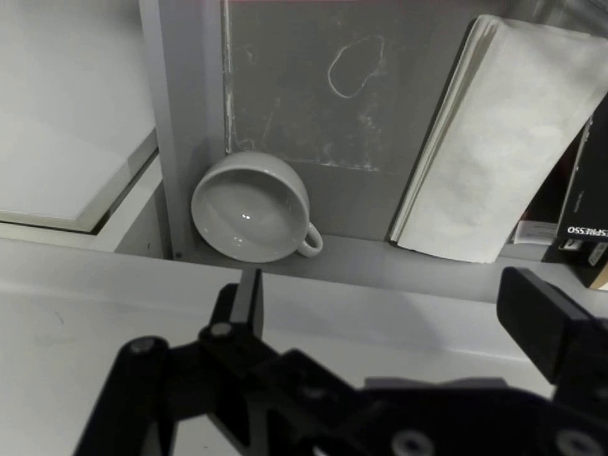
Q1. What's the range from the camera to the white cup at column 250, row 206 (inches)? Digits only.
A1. 15.1

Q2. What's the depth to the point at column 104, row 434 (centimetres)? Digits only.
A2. 7.8

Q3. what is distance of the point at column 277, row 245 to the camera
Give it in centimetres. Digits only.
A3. 37.8

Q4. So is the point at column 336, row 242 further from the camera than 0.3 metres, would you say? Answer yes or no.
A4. Yes.

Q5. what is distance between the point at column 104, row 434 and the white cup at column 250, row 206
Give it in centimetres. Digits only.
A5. 31.2

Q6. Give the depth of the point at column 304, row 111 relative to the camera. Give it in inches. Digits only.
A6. 13.8

